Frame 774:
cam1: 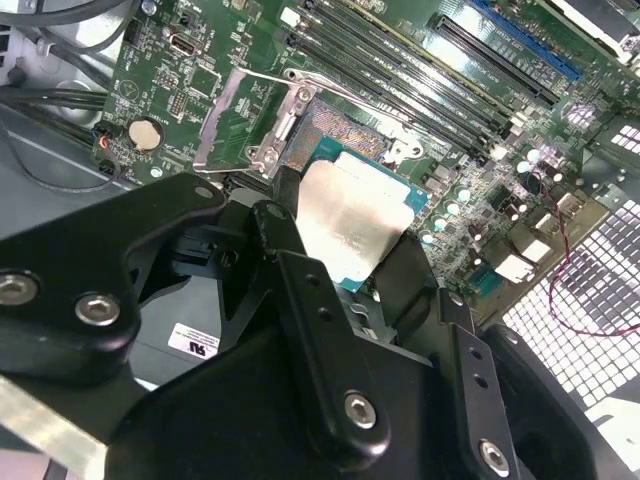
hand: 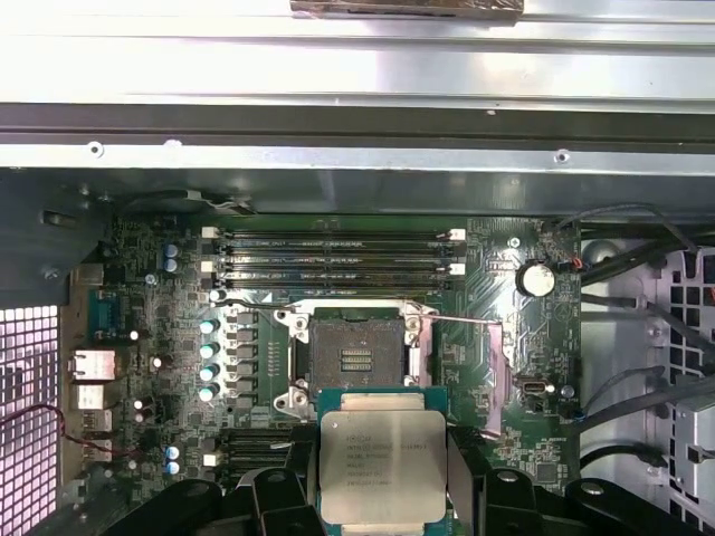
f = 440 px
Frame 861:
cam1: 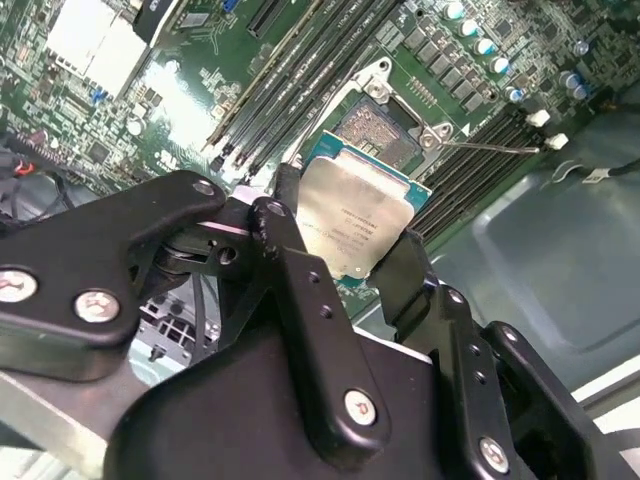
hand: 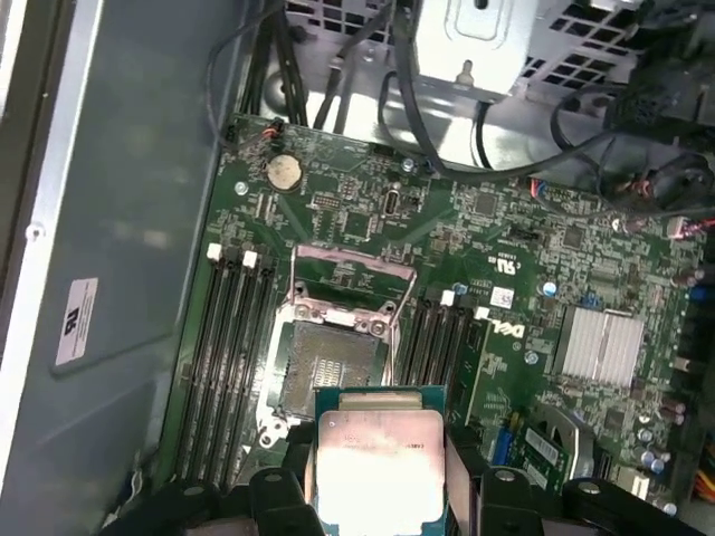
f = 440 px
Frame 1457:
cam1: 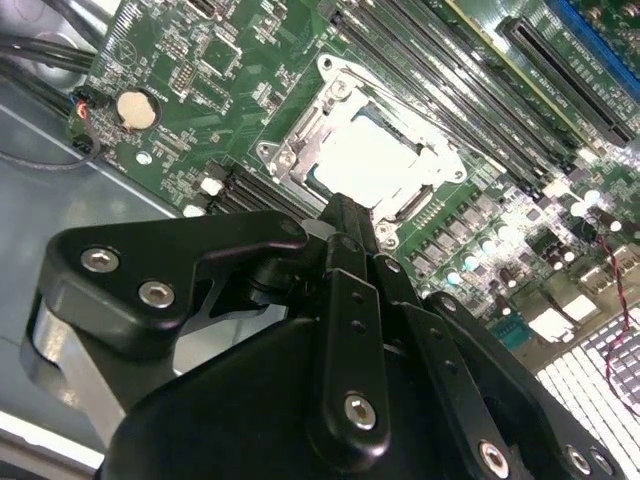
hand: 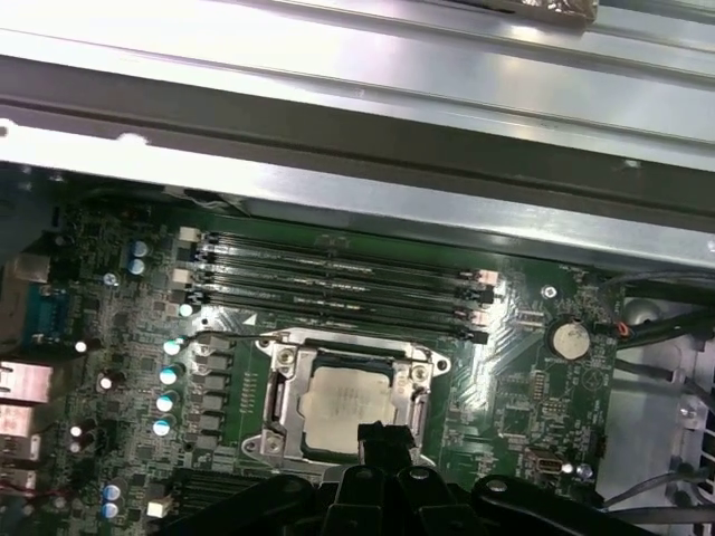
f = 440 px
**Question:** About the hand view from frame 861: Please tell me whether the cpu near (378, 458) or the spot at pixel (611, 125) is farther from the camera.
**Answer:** spot at pixel (611, 125)

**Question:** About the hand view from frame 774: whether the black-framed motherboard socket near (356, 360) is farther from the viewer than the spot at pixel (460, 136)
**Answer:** Yes.

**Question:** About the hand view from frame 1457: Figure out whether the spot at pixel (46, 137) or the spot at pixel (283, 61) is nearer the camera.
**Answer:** spot at pixel (46, 137)

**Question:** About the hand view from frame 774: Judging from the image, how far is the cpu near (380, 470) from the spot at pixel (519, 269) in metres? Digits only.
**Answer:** 0.182

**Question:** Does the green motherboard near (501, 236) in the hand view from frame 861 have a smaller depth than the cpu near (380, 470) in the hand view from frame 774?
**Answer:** No.

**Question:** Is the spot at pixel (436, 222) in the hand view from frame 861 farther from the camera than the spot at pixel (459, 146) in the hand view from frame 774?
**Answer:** Yes.

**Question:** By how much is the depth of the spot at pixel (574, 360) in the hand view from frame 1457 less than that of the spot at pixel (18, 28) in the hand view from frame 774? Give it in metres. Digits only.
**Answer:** 0.053

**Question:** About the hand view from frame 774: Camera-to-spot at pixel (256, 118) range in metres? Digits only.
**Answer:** 0.130

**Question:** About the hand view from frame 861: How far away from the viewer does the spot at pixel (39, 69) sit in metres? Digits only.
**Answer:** 0.117

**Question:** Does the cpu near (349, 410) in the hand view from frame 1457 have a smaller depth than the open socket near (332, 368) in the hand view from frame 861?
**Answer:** Yes.

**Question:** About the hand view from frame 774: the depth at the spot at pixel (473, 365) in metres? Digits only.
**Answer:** 0.282

